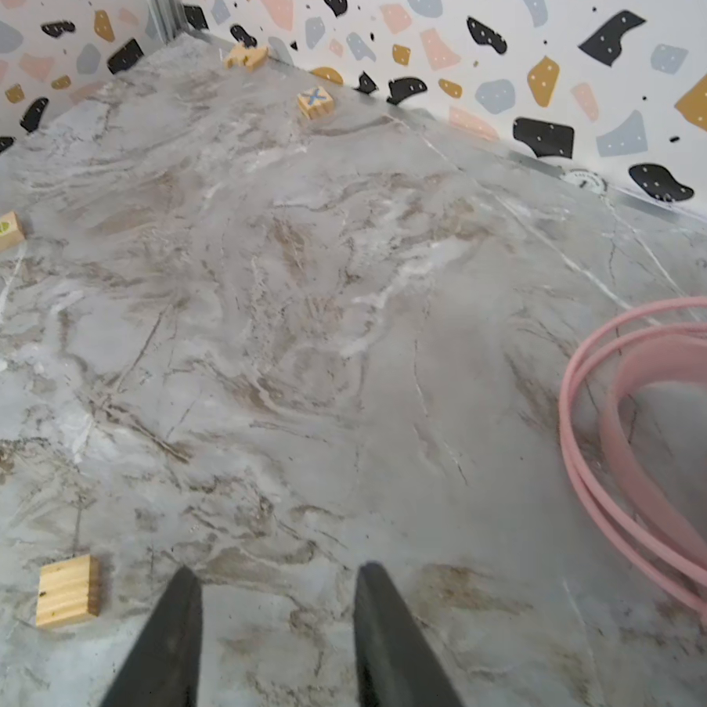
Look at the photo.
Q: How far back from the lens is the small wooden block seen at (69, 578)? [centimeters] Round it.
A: 30 cm.
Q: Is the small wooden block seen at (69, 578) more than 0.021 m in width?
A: Yes.
